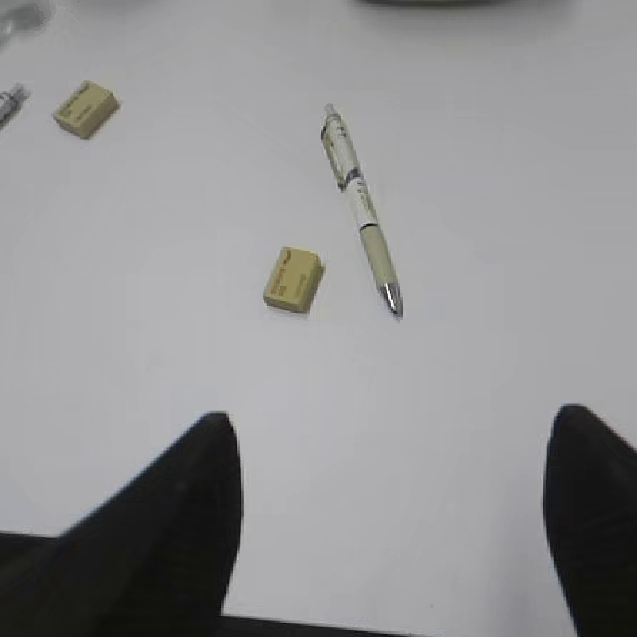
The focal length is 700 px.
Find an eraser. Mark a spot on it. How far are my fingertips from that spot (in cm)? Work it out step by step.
Where the fingertips would meet: at (395, 463), depth ≈ 12.1 cm
Eraser: at (296, 274), depth ≈ 37.0 cm
Ahead = object depth − fingertip depth = 37.0 − 12.1 = 24.9 cm
Right of the fingertips ≈ -5.5 cm
Down from the fingertips ≈ -4.8 cm
Total distance = √(ahead² + right² + down²) = √(24.9² + (-5.5)² + (-4.8)²) = 25.9 cm
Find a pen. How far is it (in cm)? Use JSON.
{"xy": [337, 143], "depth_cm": 41.2}
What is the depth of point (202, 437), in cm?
10.5
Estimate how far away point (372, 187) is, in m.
0.408
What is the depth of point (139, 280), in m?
0.384
